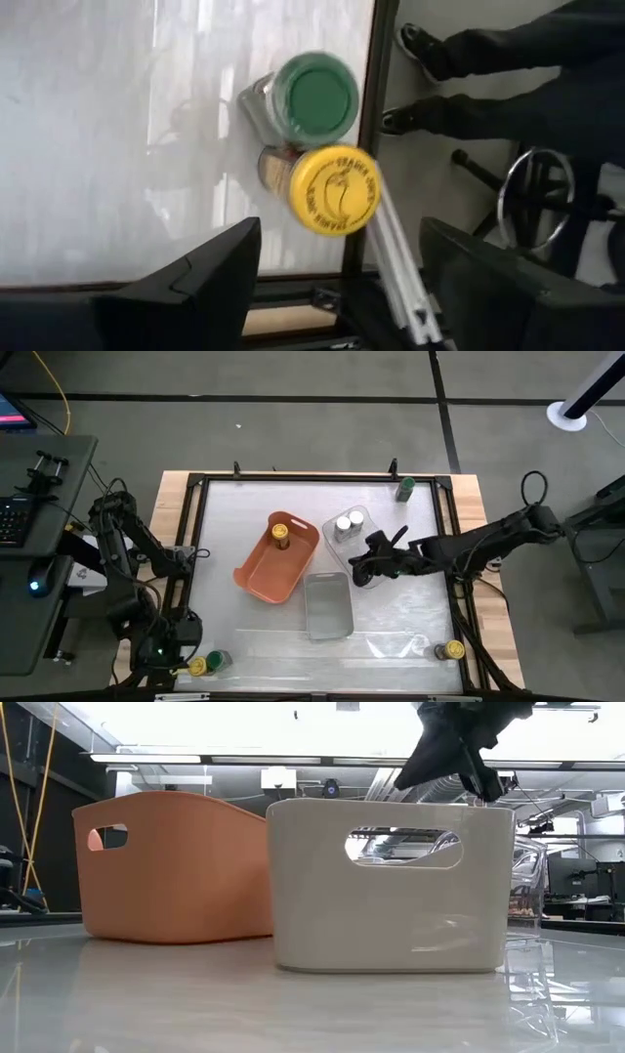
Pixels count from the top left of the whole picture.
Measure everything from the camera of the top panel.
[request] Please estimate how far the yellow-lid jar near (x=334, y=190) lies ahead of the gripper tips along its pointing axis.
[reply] 6.1 cm
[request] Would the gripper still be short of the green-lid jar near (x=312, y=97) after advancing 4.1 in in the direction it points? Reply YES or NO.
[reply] NO
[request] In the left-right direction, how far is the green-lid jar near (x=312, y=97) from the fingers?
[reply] Left 1.1 cm
